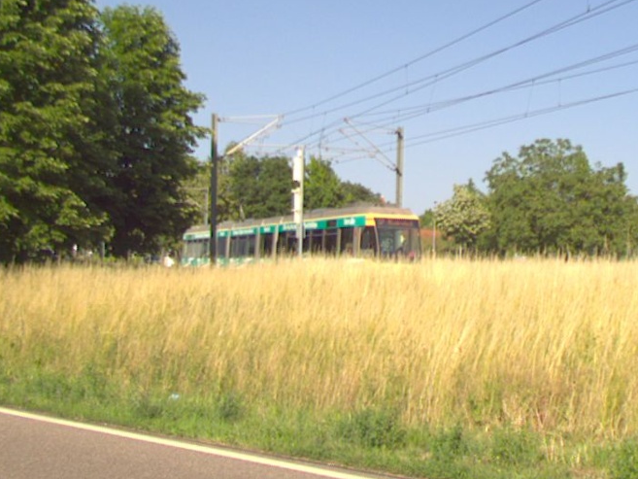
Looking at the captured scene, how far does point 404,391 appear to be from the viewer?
29.1 ft

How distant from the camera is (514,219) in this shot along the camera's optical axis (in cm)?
7703

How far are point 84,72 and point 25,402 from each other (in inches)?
759

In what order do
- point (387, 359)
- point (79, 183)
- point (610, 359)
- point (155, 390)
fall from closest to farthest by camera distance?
point (610, 359) < point (387, 359) < point (155, 390) < point (79, 183)

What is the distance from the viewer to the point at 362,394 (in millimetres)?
9303

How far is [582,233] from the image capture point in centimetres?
7484

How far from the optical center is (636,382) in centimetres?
755

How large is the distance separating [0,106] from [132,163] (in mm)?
7920

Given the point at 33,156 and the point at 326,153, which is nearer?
the point at 33,156

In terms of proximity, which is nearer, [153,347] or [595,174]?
[153,347]

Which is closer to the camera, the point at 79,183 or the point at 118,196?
the point at 79,183

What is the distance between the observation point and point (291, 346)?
11.4 m

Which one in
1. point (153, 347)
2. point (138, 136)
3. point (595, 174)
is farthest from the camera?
point (595, 174)

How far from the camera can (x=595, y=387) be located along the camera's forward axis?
312 inches

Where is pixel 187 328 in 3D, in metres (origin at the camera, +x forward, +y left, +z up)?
(12.43, 1.67, -1.11)

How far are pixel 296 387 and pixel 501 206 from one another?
70773 millimetres

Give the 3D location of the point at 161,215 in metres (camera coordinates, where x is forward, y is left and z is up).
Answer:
(33.10, 5.35, 0.80)

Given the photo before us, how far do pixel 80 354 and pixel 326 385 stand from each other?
3.87 m

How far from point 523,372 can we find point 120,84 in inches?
1168

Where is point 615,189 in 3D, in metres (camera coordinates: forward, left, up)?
(75.98, -23.38, 3.82)

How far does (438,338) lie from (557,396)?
1634mm

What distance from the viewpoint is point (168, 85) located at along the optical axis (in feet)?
113

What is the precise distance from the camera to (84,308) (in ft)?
50.0
